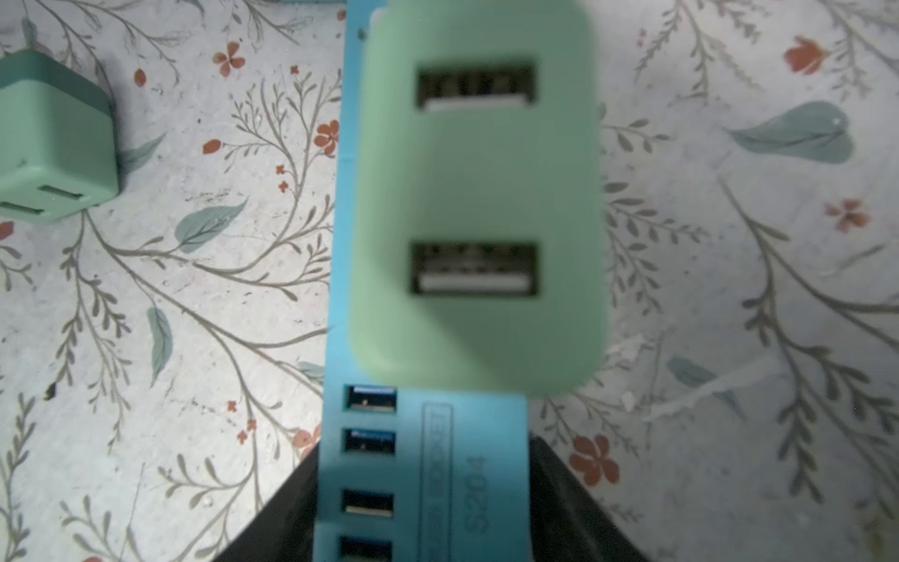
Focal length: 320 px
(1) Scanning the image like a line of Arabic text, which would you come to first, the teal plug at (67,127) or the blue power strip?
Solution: The blue power strip.
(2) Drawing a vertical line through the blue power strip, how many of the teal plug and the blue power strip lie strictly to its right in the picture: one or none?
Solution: None.
